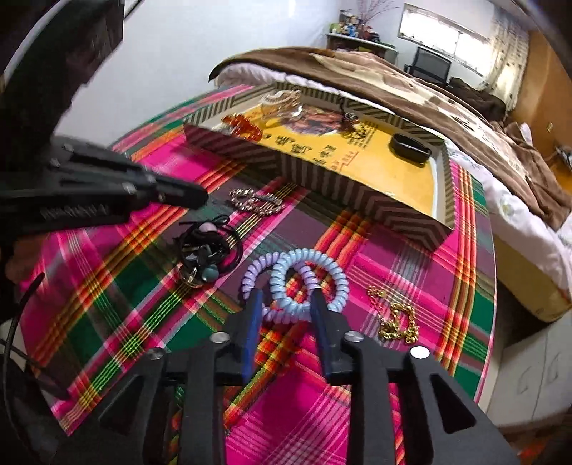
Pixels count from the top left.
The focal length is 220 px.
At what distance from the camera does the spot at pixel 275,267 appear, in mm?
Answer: 154 mm
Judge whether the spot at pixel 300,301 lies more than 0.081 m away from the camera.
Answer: yes
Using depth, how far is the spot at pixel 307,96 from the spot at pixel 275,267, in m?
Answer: 0.343 m
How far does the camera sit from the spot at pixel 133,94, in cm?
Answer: 83.5 cm
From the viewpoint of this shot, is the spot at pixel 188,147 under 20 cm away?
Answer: no
